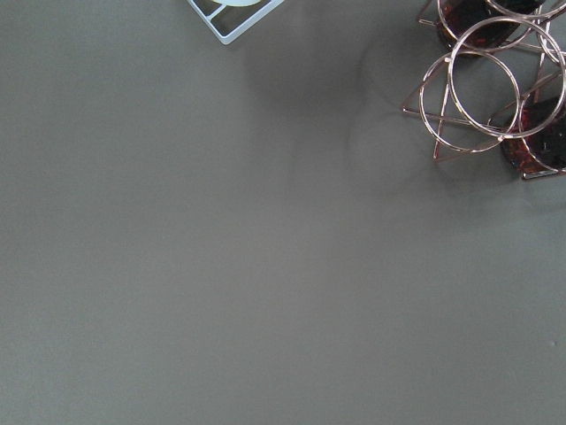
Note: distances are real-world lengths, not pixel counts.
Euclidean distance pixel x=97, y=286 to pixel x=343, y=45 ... 33.5 centimeters.
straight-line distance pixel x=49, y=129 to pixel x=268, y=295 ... 26.6 centimeters.
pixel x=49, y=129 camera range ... 39.8 centimeters.
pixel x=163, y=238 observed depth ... 39.5 centimeters.
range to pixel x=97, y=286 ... 39.2 centimeters.
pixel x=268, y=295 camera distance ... 39.6 centimeters.
